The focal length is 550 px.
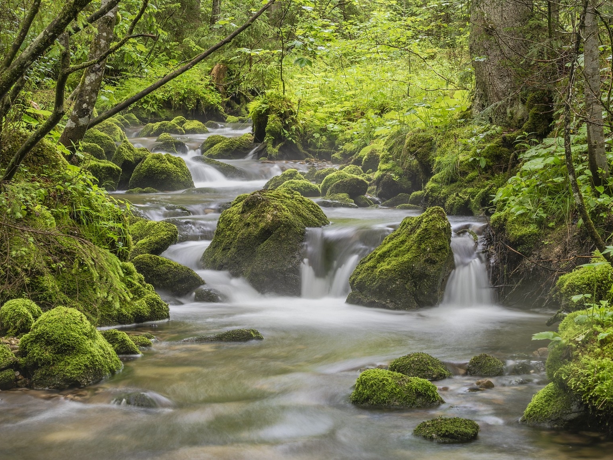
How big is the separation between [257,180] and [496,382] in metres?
13.7

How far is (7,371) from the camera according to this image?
209 inches

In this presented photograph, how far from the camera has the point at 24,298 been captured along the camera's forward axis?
643cm

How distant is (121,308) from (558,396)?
5658 mm

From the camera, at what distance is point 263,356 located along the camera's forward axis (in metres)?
6.94

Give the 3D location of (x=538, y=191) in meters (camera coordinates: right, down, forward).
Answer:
(3.18, -0.53, 7.45)

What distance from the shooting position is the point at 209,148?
21.3 m

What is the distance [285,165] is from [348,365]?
13598 millimetres

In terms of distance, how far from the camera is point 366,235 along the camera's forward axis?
10.9 metres

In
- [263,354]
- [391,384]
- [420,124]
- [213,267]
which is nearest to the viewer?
[391,384]

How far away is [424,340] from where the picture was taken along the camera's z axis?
24.7 feet

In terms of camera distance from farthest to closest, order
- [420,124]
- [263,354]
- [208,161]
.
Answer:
[208,161], [420,124], [263,354]

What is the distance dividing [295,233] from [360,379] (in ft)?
18.2

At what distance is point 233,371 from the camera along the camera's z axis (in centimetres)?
633

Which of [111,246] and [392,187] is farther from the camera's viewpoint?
[392,187]

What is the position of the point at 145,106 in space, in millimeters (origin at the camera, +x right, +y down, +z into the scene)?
(-7678, -5911, 26190)

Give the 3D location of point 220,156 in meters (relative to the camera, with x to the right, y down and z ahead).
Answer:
(-3.27, -2.79, 20.76)

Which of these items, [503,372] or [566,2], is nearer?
[503,372]

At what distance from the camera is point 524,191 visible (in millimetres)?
7472

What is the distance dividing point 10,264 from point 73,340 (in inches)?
104

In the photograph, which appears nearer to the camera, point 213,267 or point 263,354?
point 263,354

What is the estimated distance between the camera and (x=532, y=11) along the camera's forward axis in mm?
9127

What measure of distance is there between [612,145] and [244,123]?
20997 millimetres
